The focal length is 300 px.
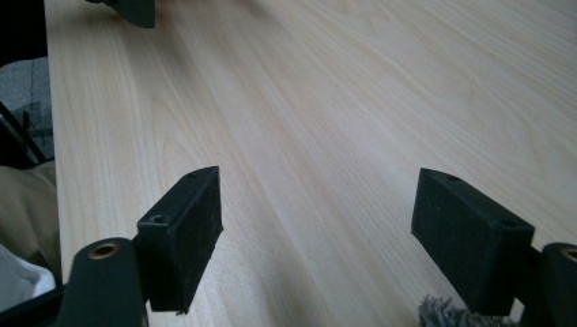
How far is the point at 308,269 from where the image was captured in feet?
0.44

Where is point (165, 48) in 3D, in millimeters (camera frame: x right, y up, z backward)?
(-100, 94, -239)

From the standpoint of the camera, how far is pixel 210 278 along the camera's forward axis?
0.14 metres

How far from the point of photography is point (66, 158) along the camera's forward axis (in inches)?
7.21

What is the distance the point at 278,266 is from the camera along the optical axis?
0.14 meters

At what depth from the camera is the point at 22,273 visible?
0.769 ft

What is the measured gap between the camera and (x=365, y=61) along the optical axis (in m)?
0.21

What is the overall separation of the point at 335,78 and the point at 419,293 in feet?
0.46

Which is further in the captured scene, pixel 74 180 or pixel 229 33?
pixel 229 33

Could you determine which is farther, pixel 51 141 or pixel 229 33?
pixel 51 141

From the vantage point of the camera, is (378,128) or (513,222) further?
(378,128)

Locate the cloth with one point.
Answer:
[447,314]

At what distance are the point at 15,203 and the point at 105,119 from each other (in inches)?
5.99

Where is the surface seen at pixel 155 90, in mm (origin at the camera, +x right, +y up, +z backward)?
(-95, 53, -211)

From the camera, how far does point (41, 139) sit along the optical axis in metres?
1.12

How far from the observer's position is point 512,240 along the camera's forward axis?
64 mm

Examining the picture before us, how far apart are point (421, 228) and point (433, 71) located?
0.471ft

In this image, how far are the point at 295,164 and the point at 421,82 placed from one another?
4.06 inches
